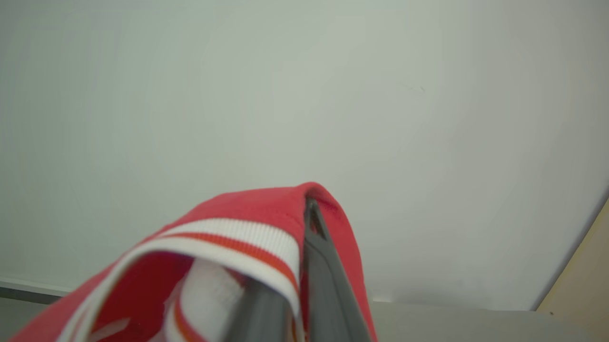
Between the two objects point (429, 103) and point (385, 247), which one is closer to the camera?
point (429, 103)

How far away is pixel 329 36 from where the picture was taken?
0.51 metres

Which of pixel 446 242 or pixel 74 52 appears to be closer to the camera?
pixel 74 52

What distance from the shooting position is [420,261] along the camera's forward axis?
0.72m

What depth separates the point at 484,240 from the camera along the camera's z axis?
2.357ft

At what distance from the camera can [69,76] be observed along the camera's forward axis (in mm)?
473

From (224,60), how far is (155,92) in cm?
16.6

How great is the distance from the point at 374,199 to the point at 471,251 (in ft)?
1.28

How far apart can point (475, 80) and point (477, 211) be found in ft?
1.21

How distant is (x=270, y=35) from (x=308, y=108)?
170mm

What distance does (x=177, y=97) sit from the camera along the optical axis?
20.19 inches

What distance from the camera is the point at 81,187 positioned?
0.54m

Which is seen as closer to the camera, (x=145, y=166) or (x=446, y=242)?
(x=145, y=166)

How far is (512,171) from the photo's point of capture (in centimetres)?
65.6

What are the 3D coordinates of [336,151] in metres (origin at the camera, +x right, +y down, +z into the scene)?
(0.083, -0.096, 0.589)

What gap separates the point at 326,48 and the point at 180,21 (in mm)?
310

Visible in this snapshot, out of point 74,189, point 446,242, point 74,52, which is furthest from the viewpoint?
point 446,242

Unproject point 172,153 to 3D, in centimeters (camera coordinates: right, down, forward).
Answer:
(-30.7, -8.4, 54.6)

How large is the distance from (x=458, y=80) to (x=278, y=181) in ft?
1.69

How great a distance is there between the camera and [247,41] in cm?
49.6

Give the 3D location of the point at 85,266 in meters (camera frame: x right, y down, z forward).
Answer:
(-0.579, 0.206, 0.599)

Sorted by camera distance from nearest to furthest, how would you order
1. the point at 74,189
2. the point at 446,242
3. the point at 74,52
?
the point at 74,52 → the point at 74,189 → the point at 446,242

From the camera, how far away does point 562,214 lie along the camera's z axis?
70.6 centimetres
